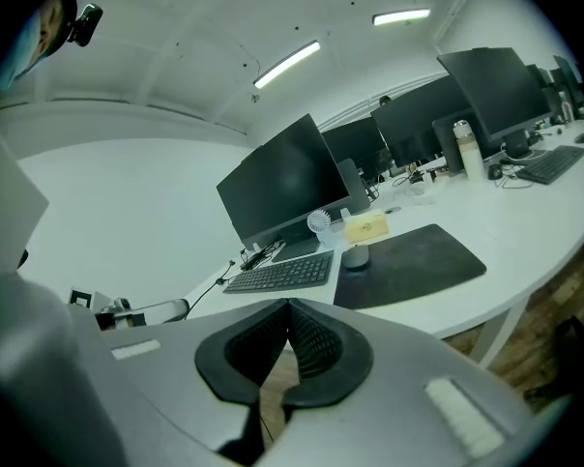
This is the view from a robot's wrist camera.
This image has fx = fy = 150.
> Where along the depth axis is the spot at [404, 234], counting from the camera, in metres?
Approximately 0.312 metres.
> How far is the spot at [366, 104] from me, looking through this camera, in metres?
2.175 metres.
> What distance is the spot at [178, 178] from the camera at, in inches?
I'd estimate 60.4 inches.
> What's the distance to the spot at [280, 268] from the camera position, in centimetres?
Its depth is about 45.8 centimetres.
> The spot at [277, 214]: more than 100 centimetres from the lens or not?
No
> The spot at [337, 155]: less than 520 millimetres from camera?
No
